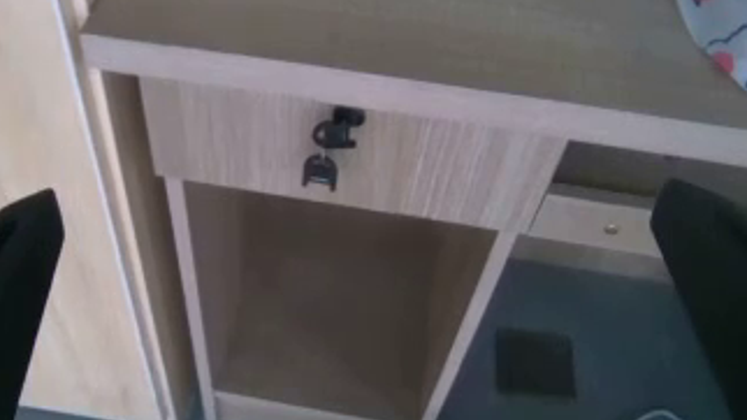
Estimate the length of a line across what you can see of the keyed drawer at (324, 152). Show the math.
Real size: about 28.1 cm
Opposite edges: (150, 125), (537, 185)
Size in pixels = sqrt((537 - 150)^2 + (185 - 125)^2) = 392 px
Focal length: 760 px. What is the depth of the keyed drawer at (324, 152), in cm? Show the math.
Distance = focal length * real size / size in pixels = 760 * 28.1 / 392 = 54.5 cm
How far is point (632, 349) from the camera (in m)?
1.173
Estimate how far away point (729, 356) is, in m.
0.109
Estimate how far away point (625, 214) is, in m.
0.540
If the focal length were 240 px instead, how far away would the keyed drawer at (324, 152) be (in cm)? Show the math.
Distance = focal length * real size / size in pixels = 240 * 28.1 / 392 = 17.2 cm
